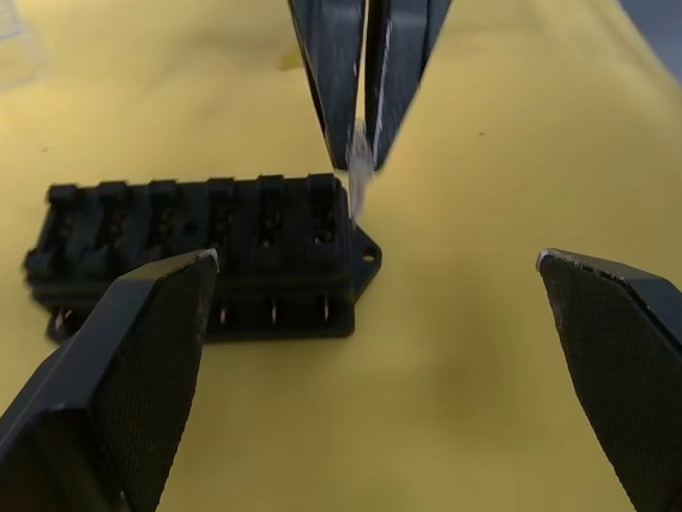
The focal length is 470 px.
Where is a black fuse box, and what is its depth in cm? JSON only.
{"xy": [299, 264], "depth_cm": 13.4}
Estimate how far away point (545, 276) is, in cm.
9.8
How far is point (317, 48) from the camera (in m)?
0.092
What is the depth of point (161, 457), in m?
0.072
